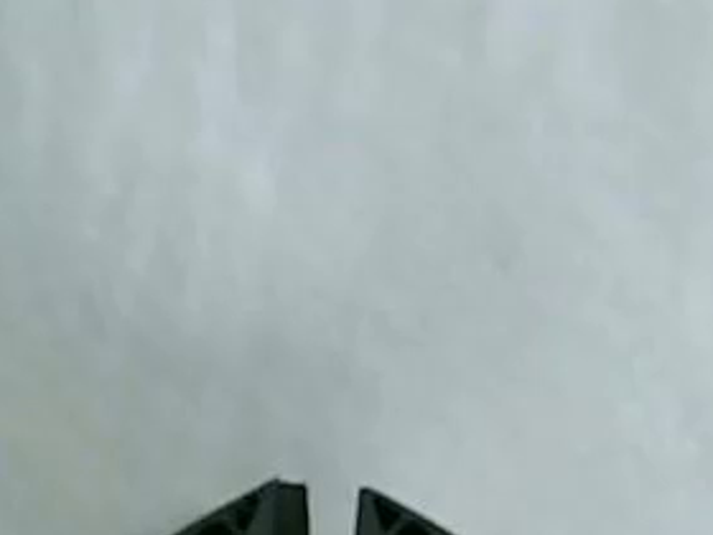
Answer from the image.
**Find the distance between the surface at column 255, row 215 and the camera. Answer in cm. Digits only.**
14.0

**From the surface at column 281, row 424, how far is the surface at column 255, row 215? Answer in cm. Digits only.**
2.6

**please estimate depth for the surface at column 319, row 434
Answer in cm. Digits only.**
13.7

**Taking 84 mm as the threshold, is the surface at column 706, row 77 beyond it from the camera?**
yes

